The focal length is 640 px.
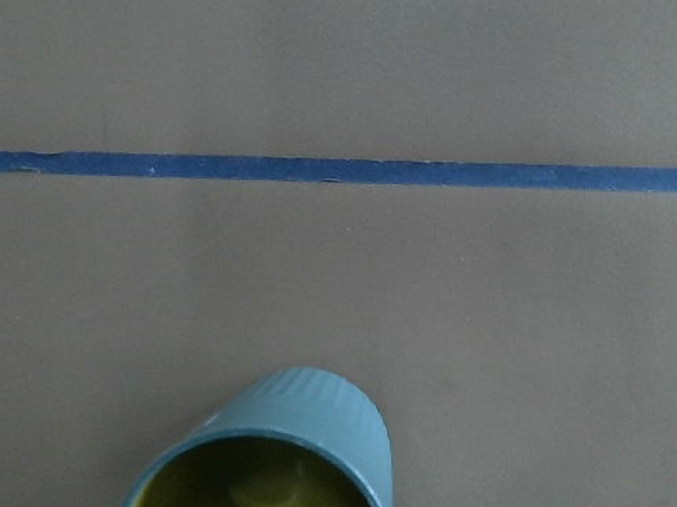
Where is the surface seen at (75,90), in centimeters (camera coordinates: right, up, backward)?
(-11.2, 7.0, -28.5)

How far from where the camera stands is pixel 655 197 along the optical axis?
0.871 ft

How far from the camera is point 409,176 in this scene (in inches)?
10.79

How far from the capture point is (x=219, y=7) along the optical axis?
0.280 m

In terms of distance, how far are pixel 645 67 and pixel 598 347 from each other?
0.120m

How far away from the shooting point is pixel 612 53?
26.6cm

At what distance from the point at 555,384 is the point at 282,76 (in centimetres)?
17.7

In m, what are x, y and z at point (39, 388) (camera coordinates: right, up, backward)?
(-0.132, -0.060, -0.289)

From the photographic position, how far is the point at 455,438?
0.899ft

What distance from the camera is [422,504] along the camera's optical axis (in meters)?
0.275

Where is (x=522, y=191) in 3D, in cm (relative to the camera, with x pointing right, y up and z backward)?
(7.8, 2.6, -27.0)

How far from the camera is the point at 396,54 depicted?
27.4 centimetres

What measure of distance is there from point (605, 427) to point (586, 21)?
17.3cm

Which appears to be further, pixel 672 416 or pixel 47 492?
pixel 47 492

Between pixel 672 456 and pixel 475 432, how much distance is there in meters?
0.086

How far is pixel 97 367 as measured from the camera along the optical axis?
28.6 cm

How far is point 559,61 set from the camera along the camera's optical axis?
268mm

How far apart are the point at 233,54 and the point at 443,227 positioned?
116 mm

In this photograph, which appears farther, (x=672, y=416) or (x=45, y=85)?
(x=45, y=85)

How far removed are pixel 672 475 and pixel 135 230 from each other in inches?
10.08
